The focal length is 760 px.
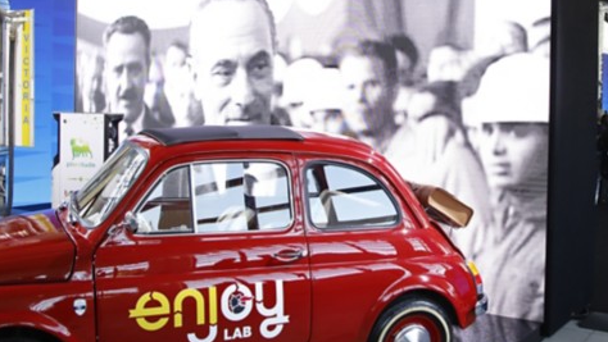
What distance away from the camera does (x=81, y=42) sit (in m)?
7.84

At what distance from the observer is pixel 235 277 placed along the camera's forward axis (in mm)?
3222

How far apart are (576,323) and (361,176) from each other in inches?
92.6

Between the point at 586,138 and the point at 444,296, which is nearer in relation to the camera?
the point at 444,296

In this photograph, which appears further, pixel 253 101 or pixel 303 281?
pixel 253 101

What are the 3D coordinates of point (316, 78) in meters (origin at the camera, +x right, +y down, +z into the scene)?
(0.10, -0.69, 5.72)

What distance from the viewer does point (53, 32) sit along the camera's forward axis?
36.3 feet

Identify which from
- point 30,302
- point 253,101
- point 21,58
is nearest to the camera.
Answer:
point 30,302

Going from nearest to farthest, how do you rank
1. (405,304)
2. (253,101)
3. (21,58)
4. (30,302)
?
1. (30,302)
2. (405,304)
3. (253,101)
4. (21,58)

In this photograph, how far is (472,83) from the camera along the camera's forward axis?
5.00 meters

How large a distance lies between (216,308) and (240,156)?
66 cm

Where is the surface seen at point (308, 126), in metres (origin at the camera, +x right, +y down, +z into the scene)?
(0.04, -0.34, 5.80)

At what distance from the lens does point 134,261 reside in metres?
3.12

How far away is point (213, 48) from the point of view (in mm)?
6467

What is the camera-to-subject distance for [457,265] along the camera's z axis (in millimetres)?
3719

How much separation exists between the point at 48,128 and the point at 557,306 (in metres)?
8.26

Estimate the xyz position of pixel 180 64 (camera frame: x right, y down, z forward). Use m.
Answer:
(-1.06, -0.92, 6.77)

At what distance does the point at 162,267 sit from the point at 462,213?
1.76 m

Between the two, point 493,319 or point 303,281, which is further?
point 493,319

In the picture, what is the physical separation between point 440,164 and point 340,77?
3.33 feet

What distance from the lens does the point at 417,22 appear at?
5.22m

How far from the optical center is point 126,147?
372cm

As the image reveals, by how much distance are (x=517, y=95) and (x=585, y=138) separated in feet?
2.18
